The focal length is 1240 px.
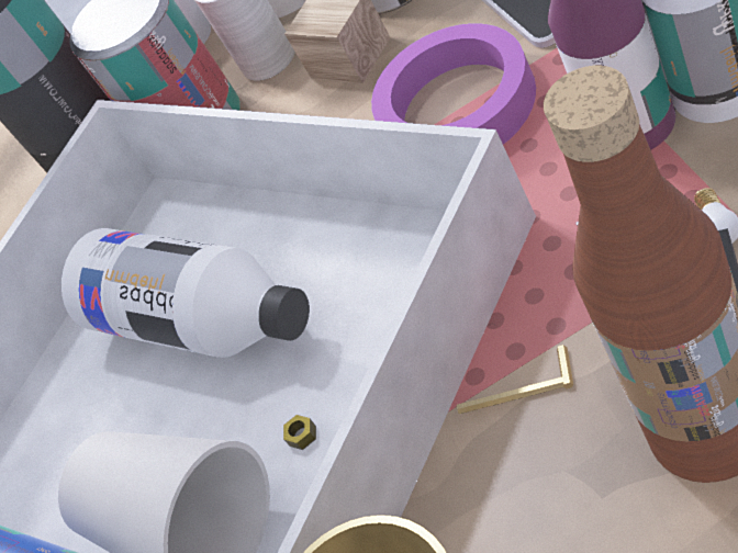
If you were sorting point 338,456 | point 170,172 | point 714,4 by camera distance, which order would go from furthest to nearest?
point 170,172 > point 714,4 > point 338,456

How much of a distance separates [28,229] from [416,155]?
25.7cm

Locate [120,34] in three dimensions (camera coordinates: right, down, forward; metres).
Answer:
(-0.159, -0.155, 0.796)

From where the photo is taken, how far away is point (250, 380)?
72.2 cm

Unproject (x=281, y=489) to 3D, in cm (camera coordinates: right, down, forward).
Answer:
(-4.7, 11.5, 66.6)

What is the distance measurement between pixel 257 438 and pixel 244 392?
0.116ft

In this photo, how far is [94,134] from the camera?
81.9 cm

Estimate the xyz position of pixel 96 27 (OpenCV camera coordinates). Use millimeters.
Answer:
(-178, -162, 812)

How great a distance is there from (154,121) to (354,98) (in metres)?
0.14

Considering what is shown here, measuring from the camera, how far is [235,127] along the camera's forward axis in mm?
765

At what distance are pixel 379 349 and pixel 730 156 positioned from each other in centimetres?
23.6

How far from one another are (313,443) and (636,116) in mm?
313

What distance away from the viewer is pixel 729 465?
0.56 m

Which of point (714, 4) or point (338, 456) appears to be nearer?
point (338, 456)

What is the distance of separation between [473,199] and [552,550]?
0.608 feet

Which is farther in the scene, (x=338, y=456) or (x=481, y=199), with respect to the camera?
(x=481, y=199)

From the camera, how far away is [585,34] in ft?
2.12

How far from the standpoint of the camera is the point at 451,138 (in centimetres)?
67.5

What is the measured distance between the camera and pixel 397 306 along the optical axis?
71.1 cm

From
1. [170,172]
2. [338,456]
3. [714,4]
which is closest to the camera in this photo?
[338,456]

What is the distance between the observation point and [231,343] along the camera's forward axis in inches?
27.78

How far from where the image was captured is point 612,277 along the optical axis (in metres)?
0.47
